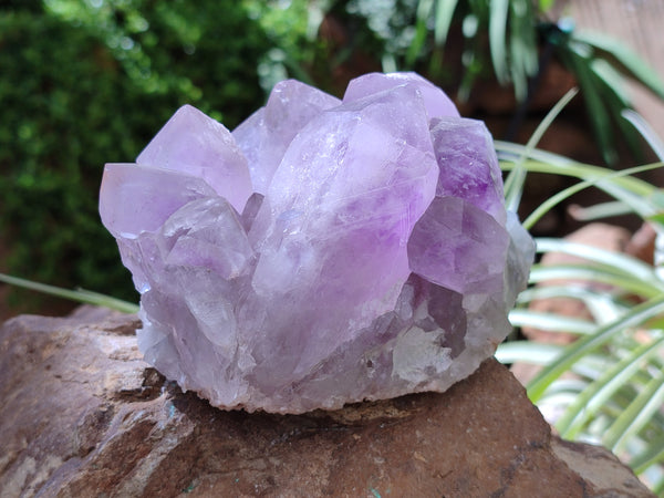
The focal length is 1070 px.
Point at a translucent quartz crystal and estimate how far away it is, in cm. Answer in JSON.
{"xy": [319, 246], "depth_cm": 32.5}
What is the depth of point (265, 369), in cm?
33.2
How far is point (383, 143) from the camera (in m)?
0.33
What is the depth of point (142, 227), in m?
0.35
